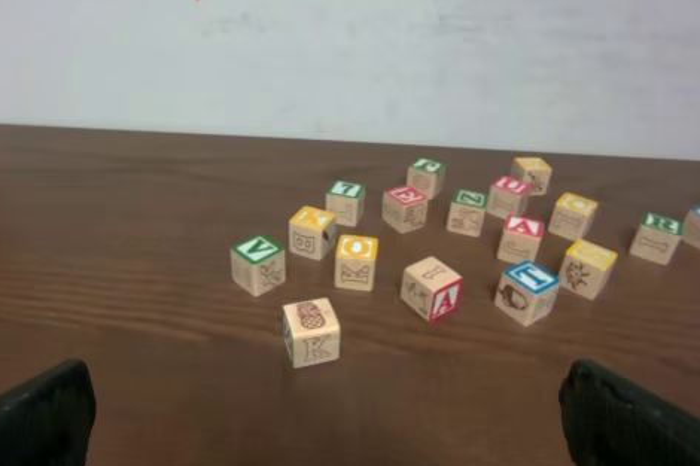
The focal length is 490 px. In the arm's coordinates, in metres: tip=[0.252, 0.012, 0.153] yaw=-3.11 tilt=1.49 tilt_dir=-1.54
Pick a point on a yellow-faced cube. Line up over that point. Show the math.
Yellow-faced cube: at (312, 222)
Spot straight below the gripper: below the image
Error right in the image: about -0.005 m
Error up in the image: about 0.272 m
Image right, in the arm's axes = (cos(yaw), sin(yaw)) = (cos(-3.11), sin(-3.11)) = (-1.000, -0.032)
Image up, in the arm's axes = (-sin(yaw), cos(yaw)) = (0.032, -1.000)
Move = error right * image right + error up * image up = -0.005 * (-1.000, -0.032) + 0.272 * (0.032, -1.000) = (0.014, -0.272) m
New position = tip + move = (0.252, 0.012) + (0.014, -0.272) = (0.266, -0.260) m
Length of the move = sqrt(0.014^2 + (-0.272)^2) = 0.272 m
Lined up before the move (within 0.02 m)? 0.272 >= 0.02, so no
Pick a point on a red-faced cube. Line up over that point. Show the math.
Red-faced cube: at (523, 230)
Spot straight below the gripper: below the image
Error right in the image: about 0.168 m
Error up in the image: about 0.270 m
Image right, in the arm's axes = (cos(yaw), sin(yaw)) = (cos(-3.11), sin(-3.11)) = (-1.000, -0.032)
Image up, in the arm's axes = (-sin(yaw), cos(yaw)) = (0.032, -1.000)
Move = error right * image right + error up * image up = 0.168 * (-1.000, -0.032) + 0.270 * (0.032, -1.000) = (-0.159, -0.275) m
New position = tip + move = (0.252, 0.012) + (-0.159, -0.275) = (0.093, -0.263) m
Length of the move = sqrt((-0.159)^2 + (-0.275)^2) = 0.318 m
Lined up before the move (within 0.02 m)? 0.318 >= 0.02, so no
